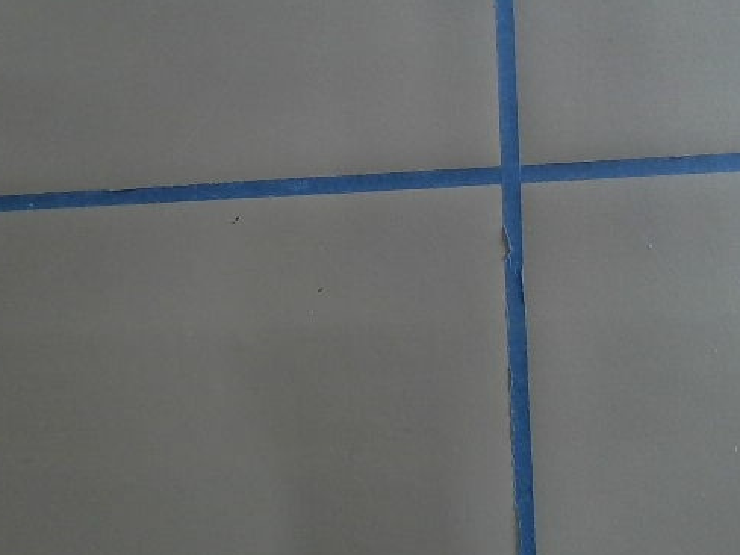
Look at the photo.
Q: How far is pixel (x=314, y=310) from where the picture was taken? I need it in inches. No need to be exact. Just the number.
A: 16
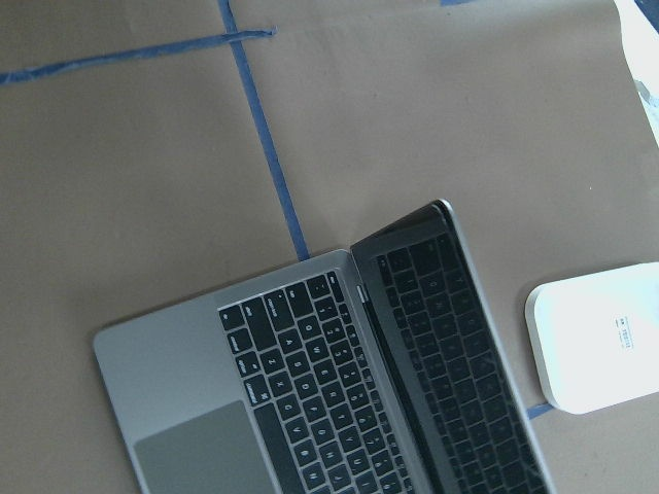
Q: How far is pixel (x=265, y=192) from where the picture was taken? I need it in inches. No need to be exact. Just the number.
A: 16
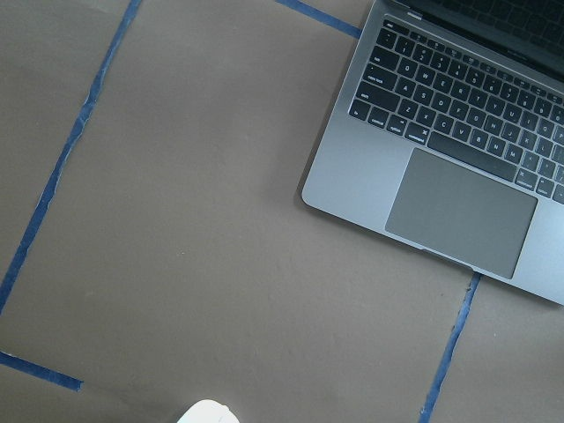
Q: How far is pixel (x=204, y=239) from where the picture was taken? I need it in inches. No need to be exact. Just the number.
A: 15
